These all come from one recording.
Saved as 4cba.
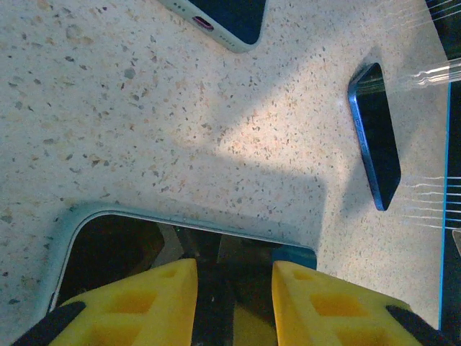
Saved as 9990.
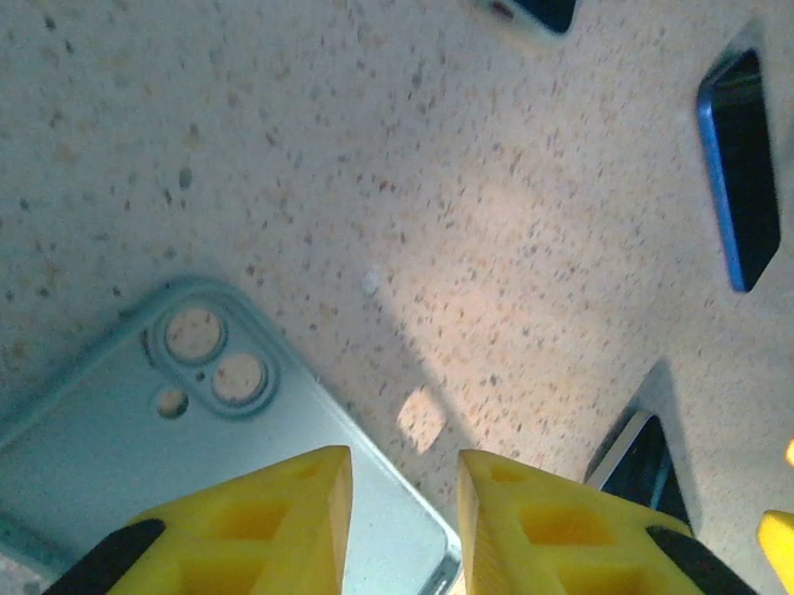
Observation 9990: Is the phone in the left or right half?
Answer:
Right.
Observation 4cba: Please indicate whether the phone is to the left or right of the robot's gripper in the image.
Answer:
Right.
